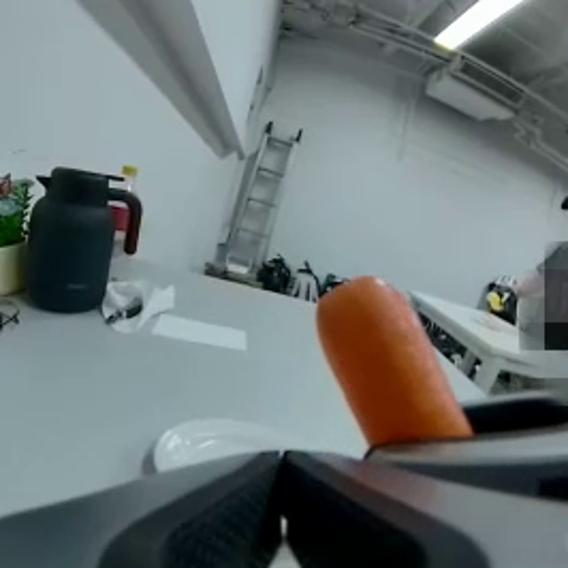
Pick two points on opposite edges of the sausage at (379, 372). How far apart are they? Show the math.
Actual span: about 4.4 cm
Opposite edges: (342, 391), (435, 346)
Span in pixels = sqrt((435 - 342)^2 + (391 - 346)^2) = 103 px
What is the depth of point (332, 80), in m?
3.314
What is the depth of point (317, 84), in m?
3.322
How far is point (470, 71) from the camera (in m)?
2.678
